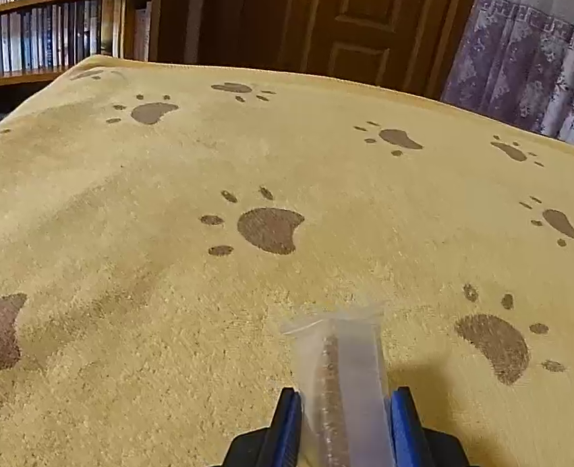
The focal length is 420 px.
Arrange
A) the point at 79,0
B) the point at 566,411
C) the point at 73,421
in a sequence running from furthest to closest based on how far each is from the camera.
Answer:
the point at 79,0, the point at 566,411, the point at 73,421

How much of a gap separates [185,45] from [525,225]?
125.3 centimetres

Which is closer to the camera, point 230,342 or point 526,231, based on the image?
point 230,342

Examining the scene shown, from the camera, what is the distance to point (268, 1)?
45.87 inches

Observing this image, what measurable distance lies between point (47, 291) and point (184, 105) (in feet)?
0.747

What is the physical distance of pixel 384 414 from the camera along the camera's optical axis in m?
0.114

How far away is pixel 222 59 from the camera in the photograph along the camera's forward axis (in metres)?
1.291

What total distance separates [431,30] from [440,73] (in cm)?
15.5

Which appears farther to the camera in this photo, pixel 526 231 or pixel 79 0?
pixel 79 0

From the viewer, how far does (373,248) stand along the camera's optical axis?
0.238 metres

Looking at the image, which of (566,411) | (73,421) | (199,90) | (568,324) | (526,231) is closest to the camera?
(73,421)

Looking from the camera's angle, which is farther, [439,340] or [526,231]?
[526,231]

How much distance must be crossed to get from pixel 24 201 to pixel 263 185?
159 mm

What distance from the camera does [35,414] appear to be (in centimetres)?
12.9

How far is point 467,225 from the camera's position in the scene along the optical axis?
0.897 ft

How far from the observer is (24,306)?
165mm

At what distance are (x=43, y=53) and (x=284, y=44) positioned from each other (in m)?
0.803

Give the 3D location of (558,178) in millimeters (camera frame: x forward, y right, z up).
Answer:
(382, 291, 70)

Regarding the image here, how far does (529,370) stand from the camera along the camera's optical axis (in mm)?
175

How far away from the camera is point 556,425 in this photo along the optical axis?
0.149m

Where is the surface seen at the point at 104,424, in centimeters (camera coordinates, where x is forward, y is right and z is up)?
(13.4, -7.2, -6.8)

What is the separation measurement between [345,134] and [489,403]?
0.873 ft

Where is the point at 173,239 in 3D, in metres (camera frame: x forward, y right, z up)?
(0.221, -0.062, -0.002)
